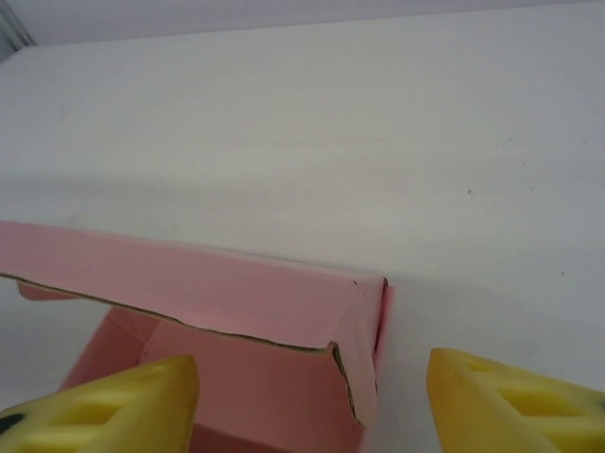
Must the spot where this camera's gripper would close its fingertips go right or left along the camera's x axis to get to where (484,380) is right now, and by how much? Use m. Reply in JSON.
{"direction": "right", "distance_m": 0.035}

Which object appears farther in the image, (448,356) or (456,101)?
(456,101)

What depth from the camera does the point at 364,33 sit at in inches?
18.40

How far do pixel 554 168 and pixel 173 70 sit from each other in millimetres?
449

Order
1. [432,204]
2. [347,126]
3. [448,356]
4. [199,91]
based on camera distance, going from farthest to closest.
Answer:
[199,91] → [347,126] → [432,204] → [448,356]

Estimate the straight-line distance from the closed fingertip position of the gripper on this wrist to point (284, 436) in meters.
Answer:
0.123

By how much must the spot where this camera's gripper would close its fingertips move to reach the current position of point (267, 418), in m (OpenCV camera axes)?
(-0.021, 0.068, 0.104)

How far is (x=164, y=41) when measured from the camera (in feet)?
1.810

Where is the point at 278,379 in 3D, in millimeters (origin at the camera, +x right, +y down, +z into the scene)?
(-15, 88, 210)

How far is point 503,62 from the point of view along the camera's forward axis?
0.380 metres

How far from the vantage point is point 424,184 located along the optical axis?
290 mm

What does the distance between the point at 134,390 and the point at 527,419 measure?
0.072 meters

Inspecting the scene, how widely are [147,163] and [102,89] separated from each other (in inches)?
8.02

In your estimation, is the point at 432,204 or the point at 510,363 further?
the point at 432,204

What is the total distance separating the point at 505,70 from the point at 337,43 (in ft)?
0.651

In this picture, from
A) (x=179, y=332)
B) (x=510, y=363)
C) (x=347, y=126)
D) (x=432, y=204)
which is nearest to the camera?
(x=510, y=363)

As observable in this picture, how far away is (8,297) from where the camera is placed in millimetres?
278

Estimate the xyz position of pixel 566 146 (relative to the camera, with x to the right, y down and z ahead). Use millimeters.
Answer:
(210, -64, 293)

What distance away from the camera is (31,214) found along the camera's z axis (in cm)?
33.8

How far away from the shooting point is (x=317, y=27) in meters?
0.501

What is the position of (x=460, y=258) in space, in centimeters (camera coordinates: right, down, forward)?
(10.3, 2.1, 24.3)

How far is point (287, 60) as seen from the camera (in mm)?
453

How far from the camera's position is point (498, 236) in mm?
249

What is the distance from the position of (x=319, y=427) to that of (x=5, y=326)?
0.774 ft

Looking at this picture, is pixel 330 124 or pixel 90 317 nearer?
pixel 90 317

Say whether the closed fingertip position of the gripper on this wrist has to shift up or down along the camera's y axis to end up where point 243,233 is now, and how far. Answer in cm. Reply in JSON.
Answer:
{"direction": "up", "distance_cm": 3.0}

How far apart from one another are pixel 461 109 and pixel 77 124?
16.77 inches
